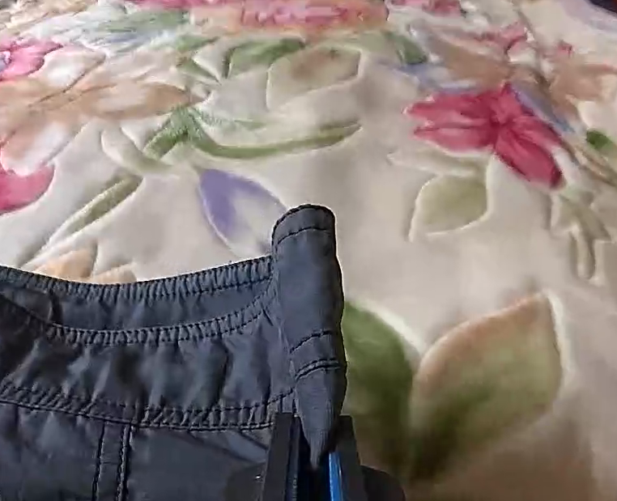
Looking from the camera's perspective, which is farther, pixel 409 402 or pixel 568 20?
pixel 568 20

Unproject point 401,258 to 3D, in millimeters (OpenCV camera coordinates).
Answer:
(50, 4, 267)

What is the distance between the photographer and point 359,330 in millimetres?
233

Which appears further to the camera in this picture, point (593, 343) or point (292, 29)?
point (292, 29)

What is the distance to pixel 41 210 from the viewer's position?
0.277 metres

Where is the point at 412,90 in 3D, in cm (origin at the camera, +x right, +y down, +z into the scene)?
(8.7, -13.7, 40.5)

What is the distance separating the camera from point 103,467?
6.12 inches

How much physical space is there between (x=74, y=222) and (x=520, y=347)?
25.2 centimetres

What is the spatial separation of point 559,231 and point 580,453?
0.152 m

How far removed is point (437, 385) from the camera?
0.211 metres

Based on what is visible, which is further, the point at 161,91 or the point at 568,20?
the point at 568,20

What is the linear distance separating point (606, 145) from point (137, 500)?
0.430m

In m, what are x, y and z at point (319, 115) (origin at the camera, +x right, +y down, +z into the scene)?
(0.008, -0.100, 0.362)

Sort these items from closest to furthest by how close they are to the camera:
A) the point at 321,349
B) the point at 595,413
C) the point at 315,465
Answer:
1. the point at 315,465
2. the point at 321,349
3. the point at 595,413

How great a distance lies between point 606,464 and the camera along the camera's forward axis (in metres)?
0.180

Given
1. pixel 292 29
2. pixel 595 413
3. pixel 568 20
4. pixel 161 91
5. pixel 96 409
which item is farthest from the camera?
pixel 568 20

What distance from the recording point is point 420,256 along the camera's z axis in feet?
0.882

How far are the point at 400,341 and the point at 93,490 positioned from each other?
149 millimetres

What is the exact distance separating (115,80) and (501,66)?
0.371 metres

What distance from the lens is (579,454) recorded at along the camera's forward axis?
18.4 cm

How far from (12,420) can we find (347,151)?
257 millimetres

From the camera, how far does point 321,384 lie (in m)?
0.118

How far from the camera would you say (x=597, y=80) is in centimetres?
45.0
